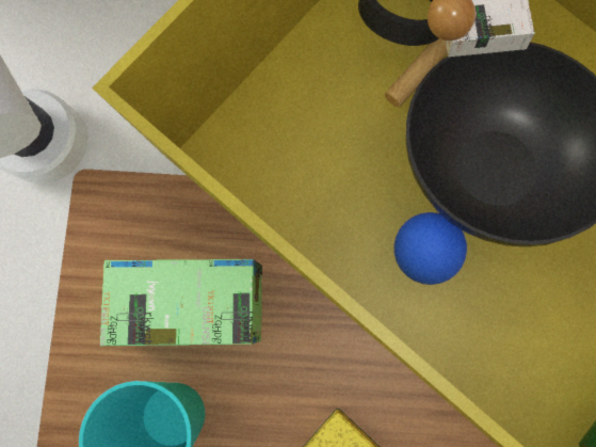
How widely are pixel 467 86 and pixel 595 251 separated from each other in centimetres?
20.5

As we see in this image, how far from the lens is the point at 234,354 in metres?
0.546

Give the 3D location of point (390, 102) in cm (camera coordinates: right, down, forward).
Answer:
(9.5, -12.2, 57.1)

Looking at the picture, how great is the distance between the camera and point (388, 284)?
54.4cm

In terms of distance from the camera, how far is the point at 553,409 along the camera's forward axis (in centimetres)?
51.4

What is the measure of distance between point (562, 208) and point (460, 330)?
0.490ft

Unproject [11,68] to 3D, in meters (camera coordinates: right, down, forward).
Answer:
(-0.292, -0.158, 0.609)

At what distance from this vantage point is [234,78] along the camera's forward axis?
0.566m

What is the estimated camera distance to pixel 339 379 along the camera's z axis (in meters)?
0.535

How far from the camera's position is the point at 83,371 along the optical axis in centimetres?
55.3

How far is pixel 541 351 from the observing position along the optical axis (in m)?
0.523

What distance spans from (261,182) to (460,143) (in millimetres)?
201

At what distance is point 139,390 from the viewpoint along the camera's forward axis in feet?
1.627

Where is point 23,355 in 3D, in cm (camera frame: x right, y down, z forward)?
(-25.9, 12.6, 56.1)

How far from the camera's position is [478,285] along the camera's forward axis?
53.8 centimetres
